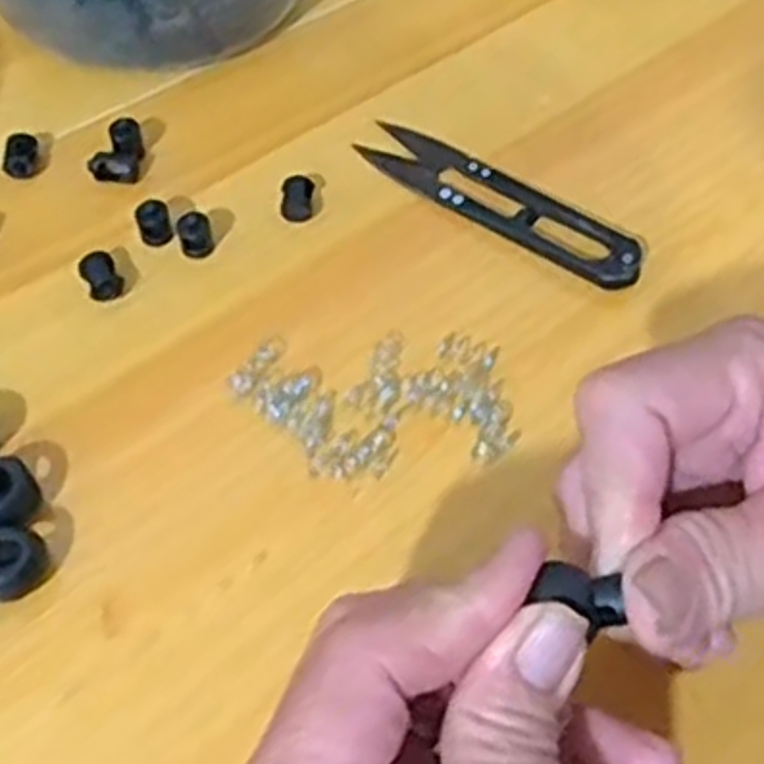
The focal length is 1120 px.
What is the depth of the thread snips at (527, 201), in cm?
35.5
